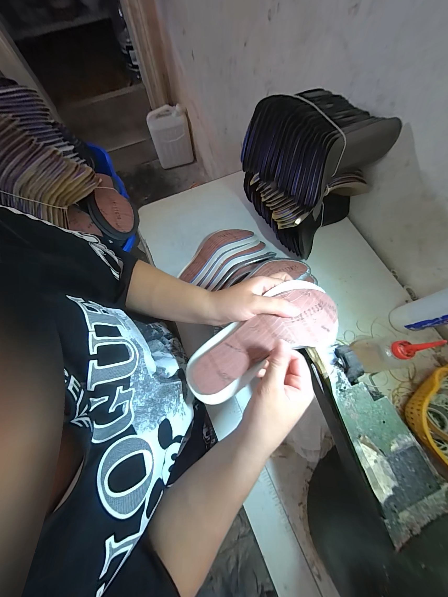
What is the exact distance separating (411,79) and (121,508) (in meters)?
0.66

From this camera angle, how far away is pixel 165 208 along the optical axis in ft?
1.95

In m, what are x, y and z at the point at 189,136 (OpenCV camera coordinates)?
(-0.245, -1.163, 1.493)

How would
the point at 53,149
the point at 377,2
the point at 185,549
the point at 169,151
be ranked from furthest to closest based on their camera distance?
the point at 169,151
the point at 53,149
the point at 377,2
the point at 185,549

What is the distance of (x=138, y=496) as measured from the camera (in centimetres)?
18.5

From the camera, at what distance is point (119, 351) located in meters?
0.23

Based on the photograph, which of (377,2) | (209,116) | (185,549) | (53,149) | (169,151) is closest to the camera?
(185,549)

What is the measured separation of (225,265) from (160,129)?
1.45 meters

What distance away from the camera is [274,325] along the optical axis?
270 millimetres

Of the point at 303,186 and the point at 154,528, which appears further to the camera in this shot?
the point at 303,186

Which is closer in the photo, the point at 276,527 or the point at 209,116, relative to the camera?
the point at 276,527

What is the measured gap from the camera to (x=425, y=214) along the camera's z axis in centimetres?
38.3

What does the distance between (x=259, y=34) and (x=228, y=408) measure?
0.97m

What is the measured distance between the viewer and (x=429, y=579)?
179mm

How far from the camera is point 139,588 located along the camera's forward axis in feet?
0.63

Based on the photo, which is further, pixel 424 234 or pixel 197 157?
pixel 197 157

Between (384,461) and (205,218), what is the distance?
581mm

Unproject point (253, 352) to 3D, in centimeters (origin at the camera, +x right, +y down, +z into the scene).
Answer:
(3.9, 7.1, 27.3)

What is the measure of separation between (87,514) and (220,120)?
4.505 ft

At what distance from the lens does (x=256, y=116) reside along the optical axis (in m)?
0.35

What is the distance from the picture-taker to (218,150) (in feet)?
3.84

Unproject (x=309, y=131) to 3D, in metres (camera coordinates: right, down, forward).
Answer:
(0.137, -0.269, 0.335)

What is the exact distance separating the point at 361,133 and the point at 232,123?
31.74 inches
